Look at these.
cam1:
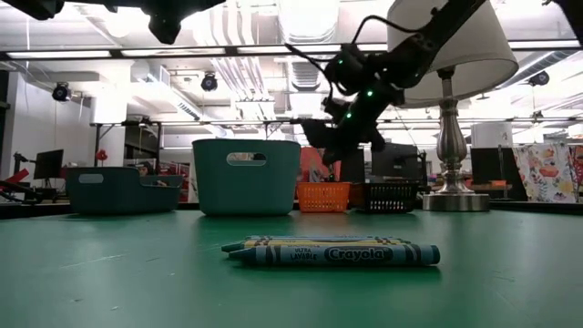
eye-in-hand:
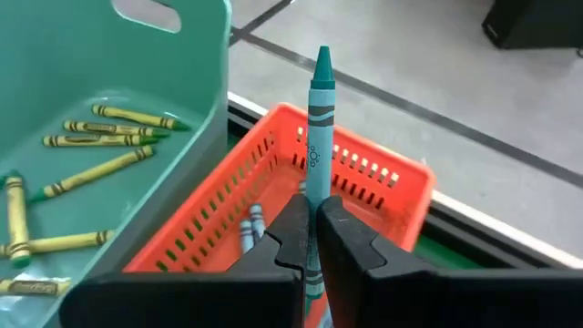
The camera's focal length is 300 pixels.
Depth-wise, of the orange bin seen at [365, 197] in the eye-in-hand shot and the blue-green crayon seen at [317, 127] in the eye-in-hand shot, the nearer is the blue-green crayon.
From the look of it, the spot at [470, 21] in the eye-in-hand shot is 193.7cm from the camera.
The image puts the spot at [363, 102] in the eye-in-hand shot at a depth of 149.4cm.
